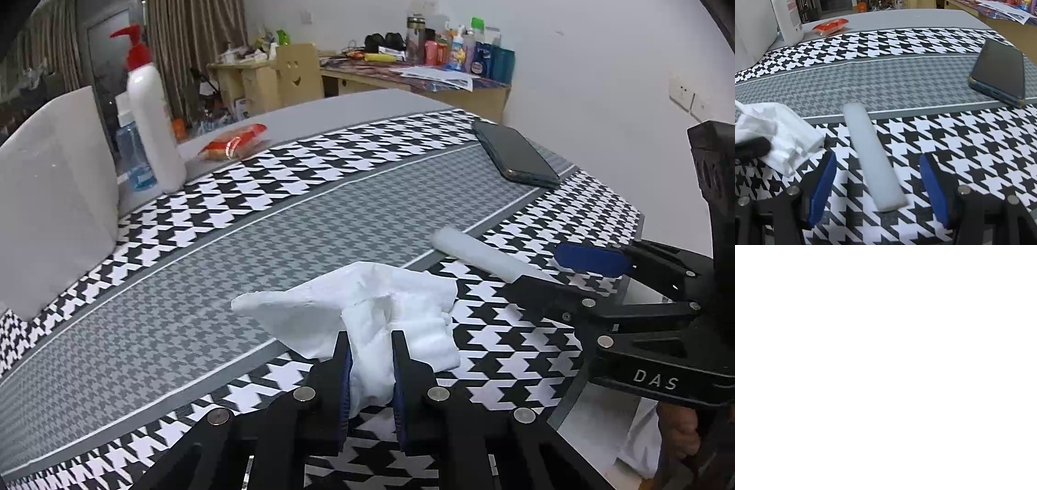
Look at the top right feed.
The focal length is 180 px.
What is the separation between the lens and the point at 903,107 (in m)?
0.179

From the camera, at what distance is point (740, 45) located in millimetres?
241

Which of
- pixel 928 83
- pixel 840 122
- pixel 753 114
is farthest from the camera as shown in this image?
pixel 928 83

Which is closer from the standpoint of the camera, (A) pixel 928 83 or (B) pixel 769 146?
(B) pixel 769 146

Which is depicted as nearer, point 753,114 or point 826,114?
point 753,114

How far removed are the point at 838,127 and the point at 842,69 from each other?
0.344ft

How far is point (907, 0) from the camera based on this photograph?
4.904 feet

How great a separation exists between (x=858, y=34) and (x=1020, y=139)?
32.3 centimetres

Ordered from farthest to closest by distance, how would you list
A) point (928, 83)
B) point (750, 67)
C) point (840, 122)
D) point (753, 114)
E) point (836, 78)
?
point (750, 67)
point (836, 78)
point (928, 83)
point (840, 122)
point (753, 114)

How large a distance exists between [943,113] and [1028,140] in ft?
0.322

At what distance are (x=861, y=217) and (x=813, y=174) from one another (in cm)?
5.1

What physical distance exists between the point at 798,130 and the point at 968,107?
16.8 centimetres

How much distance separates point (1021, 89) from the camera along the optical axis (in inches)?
6.57

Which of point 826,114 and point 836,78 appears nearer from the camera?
point 826,114

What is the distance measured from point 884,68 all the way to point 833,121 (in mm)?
103

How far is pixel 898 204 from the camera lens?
0.372ft

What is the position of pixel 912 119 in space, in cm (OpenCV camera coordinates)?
(2.4, -0.3, 16.8)

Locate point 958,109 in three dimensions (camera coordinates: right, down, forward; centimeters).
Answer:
(7.4, -1.2, 17.2)

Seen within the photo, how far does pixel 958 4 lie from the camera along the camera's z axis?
563 mm

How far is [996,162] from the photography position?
130mm

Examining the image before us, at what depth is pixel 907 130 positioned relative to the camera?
6.31 inches

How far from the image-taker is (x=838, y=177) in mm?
133

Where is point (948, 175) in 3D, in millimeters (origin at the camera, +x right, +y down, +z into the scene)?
(34, 29, 89)
